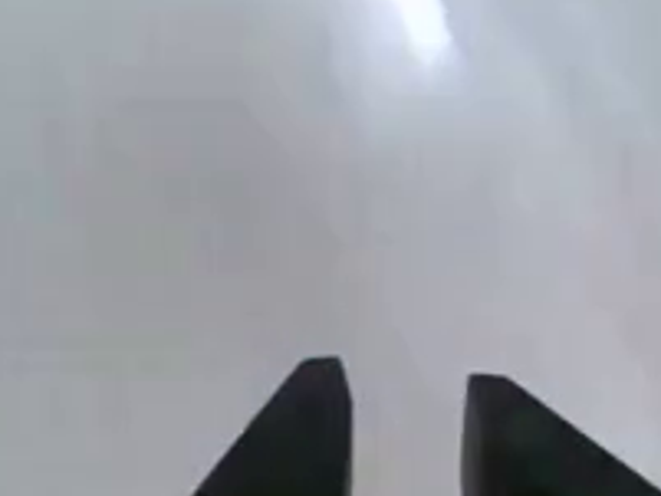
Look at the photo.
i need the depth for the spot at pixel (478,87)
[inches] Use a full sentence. The depth of the spot at pixel (478,87) is 11.3 inches.
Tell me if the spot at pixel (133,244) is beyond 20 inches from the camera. no
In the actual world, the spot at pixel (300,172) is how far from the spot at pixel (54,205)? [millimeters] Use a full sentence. Between the spot at pixel (300,172) and the spot at pixel (54,205), the distance is 66 millimeters.
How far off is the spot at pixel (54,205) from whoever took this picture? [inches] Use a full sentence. From the lens, the spot at pixel (54,205) is about 11.0 inches away.
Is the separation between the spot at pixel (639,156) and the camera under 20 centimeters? no
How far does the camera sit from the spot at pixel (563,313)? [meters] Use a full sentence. From where the picture was taken, the spot at pixel (563,313) is about 0.295 meters away.
